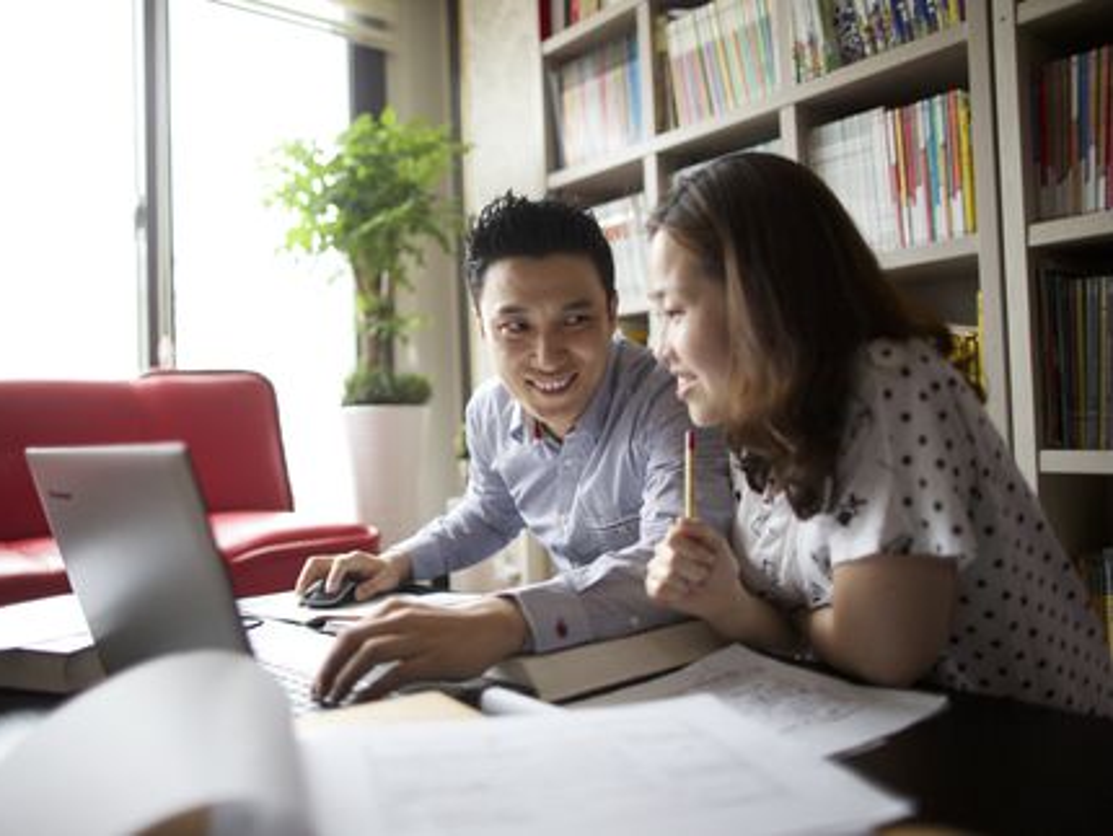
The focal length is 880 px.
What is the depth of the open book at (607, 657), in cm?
70.9
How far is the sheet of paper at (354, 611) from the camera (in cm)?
101.5
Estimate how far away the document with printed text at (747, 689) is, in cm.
64.3
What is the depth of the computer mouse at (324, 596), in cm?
106.5
